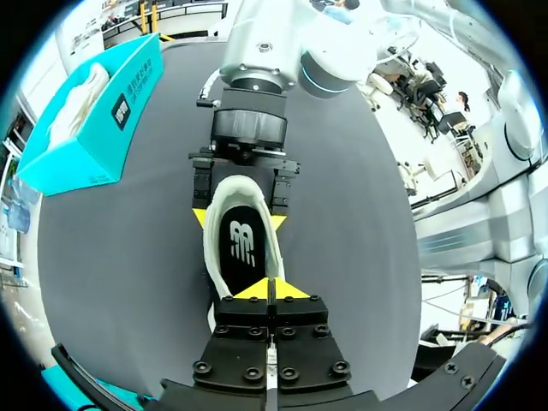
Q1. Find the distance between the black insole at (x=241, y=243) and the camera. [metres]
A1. 0.225 metres.

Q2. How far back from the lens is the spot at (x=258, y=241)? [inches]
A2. 8.9 inches.

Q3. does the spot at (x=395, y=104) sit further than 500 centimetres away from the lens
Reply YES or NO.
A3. NO.

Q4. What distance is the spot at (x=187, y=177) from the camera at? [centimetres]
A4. 26.9 centimetres.

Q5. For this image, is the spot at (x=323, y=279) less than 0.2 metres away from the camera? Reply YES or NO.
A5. NO.

